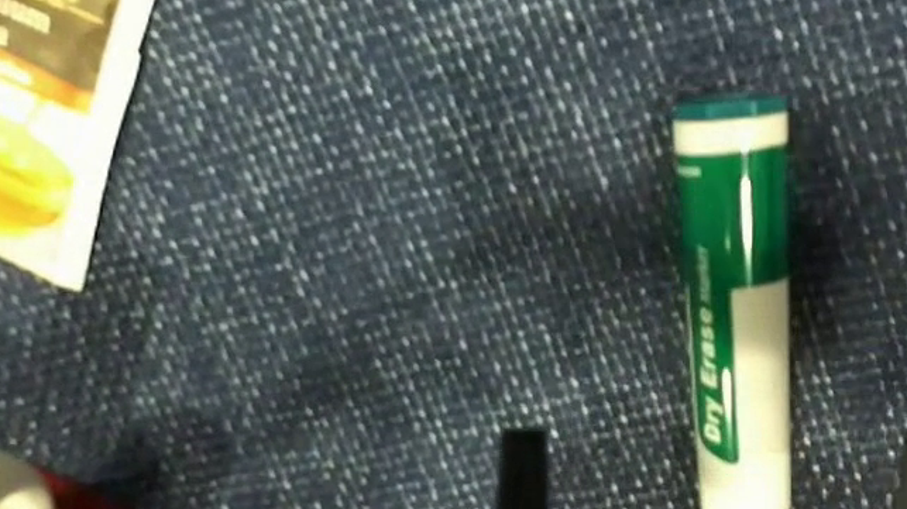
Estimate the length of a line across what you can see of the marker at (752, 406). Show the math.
True span ≈ 1.8 cm
Edges: (692, 407), (789, 406)
Span in the image = sqrt((789 - 692)^2 + (407 - 406)^2) = 97 px
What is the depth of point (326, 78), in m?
0.19
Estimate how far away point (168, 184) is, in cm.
20.6
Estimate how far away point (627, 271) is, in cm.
19.8
